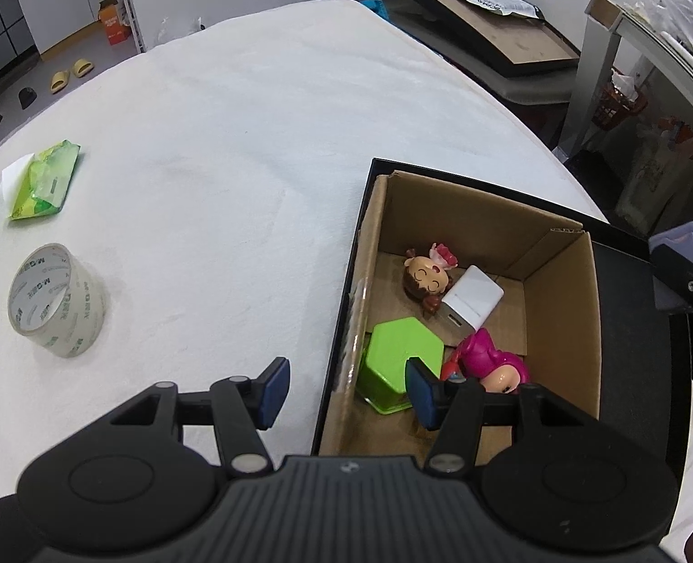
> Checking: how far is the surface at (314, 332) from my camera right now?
Seen from the camera, the surface at (314, 332) lies at a depth of 249 millimetres.
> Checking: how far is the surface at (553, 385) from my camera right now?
Seen from the camera, the surface at (553, 385) lies at a depth of 199 millimetres.
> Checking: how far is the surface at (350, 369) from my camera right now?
Seen from the camera, the surface at (350, 369) lies at a depth of 154 millimetres.
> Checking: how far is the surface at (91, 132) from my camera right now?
Seen from the camera, the surface at (91, 132) lies at a depth of 331 millimetres.
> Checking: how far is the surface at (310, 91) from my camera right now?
Seen from the camera, the surface at (310, 91) lies at a depth of 366 millimetres.
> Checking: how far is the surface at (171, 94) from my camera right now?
Seen from the camera, the surface at (171, 94) lies at a depth of 359 millimetres.
